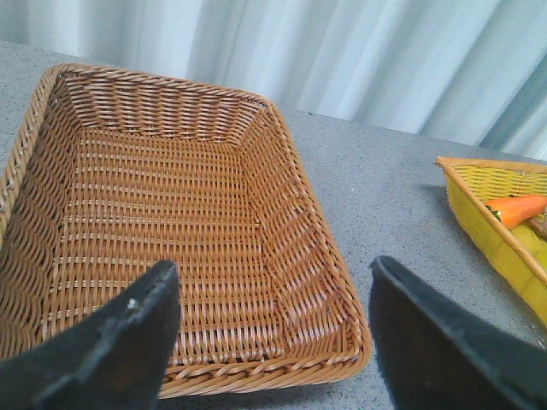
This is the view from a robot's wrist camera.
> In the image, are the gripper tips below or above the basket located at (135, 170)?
Below.
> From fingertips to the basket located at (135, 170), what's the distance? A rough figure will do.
0.32 m.
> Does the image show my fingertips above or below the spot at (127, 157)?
Below.
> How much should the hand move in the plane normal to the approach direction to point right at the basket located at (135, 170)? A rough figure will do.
0.13 m left and 0.05 m down.
